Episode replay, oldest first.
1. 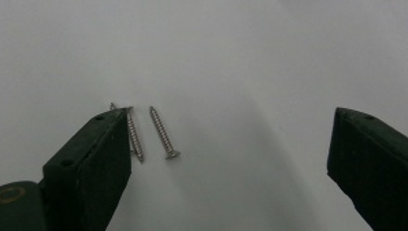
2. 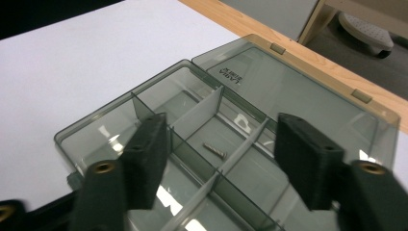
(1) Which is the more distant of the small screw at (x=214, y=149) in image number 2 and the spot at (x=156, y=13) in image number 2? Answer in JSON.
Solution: {"result": "spot at (x=156, y=13) in image number 2"}
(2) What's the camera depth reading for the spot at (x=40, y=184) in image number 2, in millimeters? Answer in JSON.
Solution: {"result_mm": 162}
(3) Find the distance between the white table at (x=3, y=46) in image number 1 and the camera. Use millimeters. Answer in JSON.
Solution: {"result_mm": 128}
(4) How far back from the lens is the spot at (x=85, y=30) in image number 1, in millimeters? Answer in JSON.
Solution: {"result_mm": 134}
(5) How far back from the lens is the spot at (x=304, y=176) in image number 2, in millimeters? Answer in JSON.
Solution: {"result_mm": 74}
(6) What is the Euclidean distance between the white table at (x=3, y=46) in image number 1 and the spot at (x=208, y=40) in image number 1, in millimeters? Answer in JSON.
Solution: {"result_mm": 91}
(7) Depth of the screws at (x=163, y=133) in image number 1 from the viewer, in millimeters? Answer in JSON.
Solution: {"result_mm": 131}
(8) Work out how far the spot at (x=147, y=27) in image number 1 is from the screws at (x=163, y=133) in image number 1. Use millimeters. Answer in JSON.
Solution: {"result_mm": 50}
